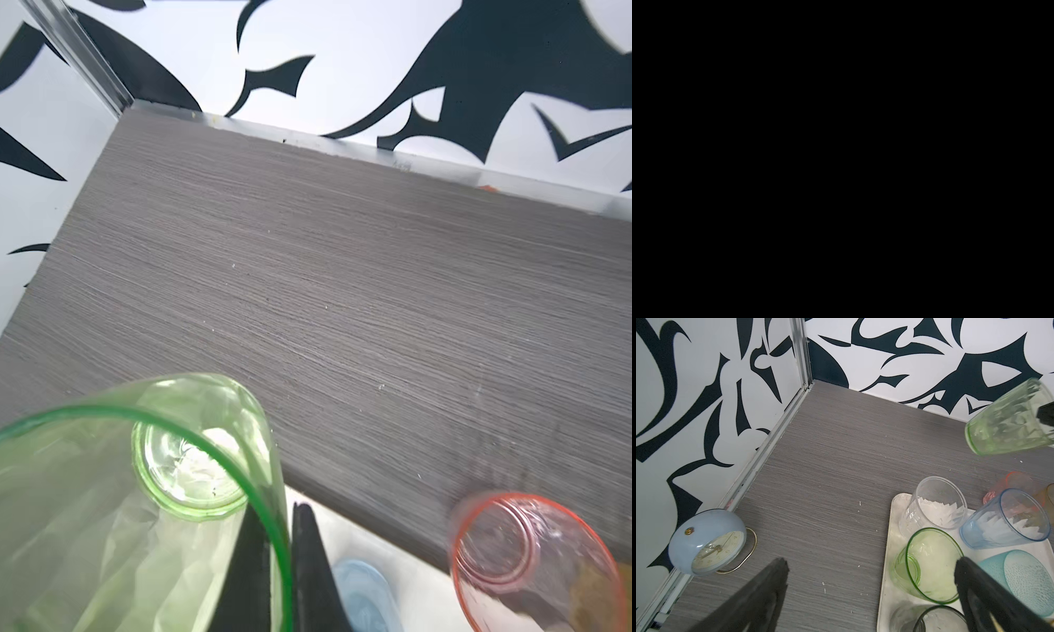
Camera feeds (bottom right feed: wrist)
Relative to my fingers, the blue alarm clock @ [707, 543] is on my left.
